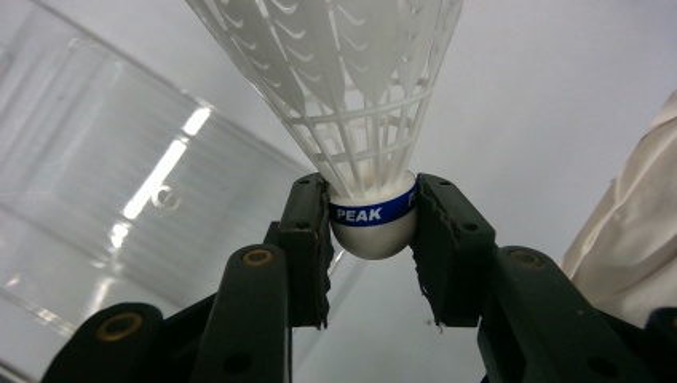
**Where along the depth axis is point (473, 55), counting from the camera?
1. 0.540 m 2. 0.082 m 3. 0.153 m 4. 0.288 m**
4. 0.288 m

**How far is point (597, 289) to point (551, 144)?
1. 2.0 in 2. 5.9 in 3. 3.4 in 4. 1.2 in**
2. 5.9 in

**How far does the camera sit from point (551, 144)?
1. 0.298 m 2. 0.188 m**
1. 0.298 m

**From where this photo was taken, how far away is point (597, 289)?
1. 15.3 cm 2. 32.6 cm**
2. 32.6 cm

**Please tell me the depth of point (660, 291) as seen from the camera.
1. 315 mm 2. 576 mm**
1. 315 mm

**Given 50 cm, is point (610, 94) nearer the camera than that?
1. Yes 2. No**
1. Yes

